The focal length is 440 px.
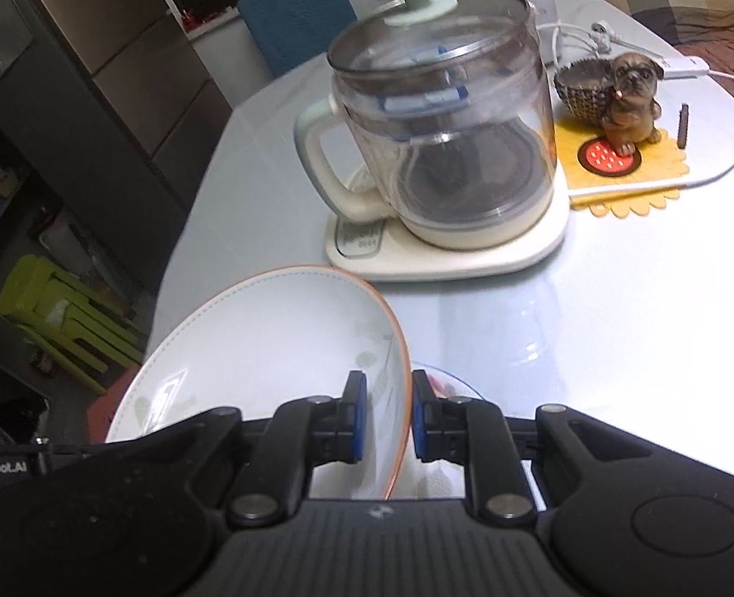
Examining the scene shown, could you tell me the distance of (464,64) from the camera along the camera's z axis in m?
0.217

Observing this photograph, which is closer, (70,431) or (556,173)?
(556,173)

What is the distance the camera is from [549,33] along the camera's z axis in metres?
0.457

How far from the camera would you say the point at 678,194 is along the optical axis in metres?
0.328

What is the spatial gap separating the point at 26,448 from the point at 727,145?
24.18 inches

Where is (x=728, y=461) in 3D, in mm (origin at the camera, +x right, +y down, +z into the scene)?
(242, 116, 202)

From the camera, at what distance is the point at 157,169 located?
1.224 m

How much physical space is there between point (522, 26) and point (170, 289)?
504 millimetres

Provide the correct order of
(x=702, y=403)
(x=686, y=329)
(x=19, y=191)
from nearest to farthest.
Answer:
1. (x=702, y=403)
2. (x=686, y=329)
3. (x=19, y=191)

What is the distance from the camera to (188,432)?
84 millimetres

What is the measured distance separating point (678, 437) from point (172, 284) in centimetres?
57.7

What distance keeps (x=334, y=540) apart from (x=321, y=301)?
0.146m

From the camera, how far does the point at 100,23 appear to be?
0.931 m

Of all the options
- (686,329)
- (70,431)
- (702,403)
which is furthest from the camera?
(70,431)

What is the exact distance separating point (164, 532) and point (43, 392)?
2.277 meters

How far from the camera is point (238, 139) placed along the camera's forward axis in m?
0.755

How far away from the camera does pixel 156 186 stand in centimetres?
127.2

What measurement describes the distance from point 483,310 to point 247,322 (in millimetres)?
206

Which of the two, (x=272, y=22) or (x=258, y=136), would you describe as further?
(x=272, y=22)

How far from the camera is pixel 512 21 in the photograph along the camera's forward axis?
215mm

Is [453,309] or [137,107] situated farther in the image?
[137,107]

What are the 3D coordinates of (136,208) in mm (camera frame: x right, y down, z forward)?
(-819, -307, 1364)

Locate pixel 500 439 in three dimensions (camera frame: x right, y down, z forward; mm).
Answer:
(26, 28, 80)
